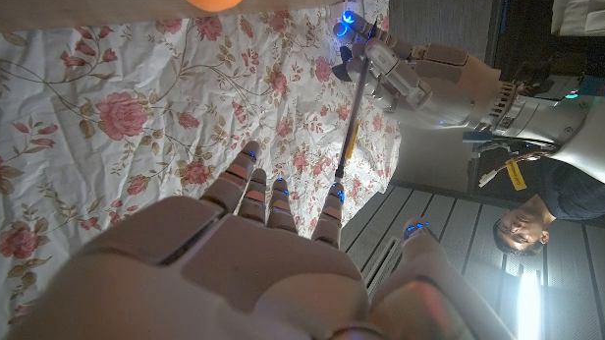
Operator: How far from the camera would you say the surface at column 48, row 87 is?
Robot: 37.8 centimeters.
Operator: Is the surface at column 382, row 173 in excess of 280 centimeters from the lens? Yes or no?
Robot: No.
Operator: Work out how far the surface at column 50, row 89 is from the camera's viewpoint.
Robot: 38.0 centimeters.
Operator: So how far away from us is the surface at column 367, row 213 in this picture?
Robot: 205.1 centimeters.
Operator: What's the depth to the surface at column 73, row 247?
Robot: 41.8 centimeters.
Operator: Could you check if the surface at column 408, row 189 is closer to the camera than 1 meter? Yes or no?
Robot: No.
